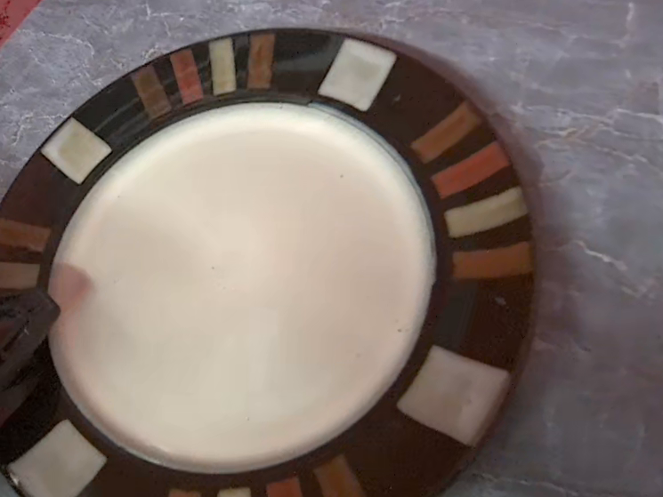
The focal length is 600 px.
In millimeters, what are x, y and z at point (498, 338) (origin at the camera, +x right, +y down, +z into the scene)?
(49, 26, 202)

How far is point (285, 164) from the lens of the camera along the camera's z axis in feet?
0.86

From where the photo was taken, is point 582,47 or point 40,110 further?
point 40,110

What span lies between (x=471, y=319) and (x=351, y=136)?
3.50 inches

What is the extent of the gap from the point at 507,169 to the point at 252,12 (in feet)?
0.60

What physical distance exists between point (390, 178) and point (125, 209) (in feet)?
0.40

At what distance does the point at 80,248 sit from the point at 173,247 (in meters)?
0.05

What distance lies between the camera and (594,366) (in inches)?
8.63

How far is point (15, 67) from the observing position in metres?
0.37

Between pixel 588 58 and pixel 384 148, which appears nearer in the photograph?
pixel 384 148

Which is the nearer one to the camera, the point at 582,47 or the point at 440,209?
the point at 440,209

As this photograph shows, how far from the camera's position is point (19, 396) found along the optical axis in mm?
220

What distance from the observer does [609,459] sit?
0.21 metres

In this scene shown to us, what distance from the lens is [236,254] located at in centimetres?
24.6

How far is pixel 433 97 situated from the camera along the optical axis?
24.8 cm

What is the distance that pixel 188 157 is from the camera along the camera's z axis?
0.904 ft

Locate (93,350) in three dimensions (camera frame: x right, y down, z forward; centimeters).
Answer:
(-10.1, 4.0, 23.8)

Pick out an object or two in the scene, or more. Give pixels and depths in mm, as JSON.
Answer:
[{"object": "brown-rimmed plate", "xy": [245, 282], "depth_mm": 239}]
